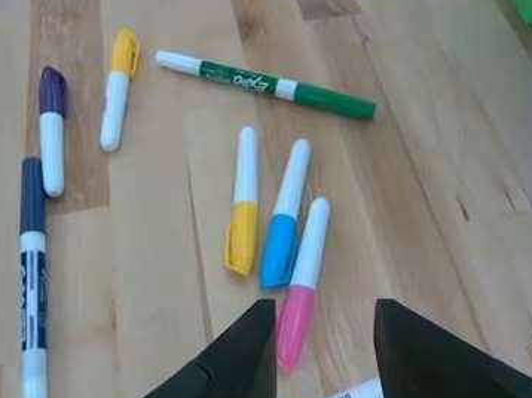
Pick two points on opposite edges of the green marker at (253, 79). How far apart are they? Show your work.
Physical size: about 13.6 cm
Edges: (156, 54), (373, 112)
Apparent size = sqrt((373 - 156)^2 + (112 - 54)^2) = 225 px
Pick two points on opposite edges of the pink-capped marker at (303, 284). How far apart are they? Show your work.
Physical size: about 8.6 cm
Edges: (282, 369), (325, 199)
Apparent size = sqrt((325 - 282)^2 + (369 - 199)^2) = 175 px
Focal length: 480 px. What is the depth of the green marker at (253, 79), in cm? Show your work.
Depth = focal length * physical size / apparent size = 480 * 13.6 / 225 = 29.0 cm
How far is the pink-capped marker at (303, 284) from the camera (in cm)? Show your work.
Depth = focal length * physical size / apparent size = 480 * 8.6 / 175 = 23.6 cm
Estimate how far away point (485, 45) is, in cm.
30.5
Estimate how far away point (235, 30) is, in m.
0.31
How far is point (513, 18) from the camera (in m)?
0.32
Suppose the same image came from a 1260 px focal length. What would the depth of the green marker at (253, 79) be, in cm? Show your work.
Depth = focal length * physical size / apparent size = 1260 * 13.6 / 225 = 76.2 cm
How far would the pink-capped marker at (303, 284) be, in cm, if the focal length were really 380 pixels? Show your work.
Depth = focal length * physical size / apparent size = 380 * 8.6 / 175 = 18.7 cm
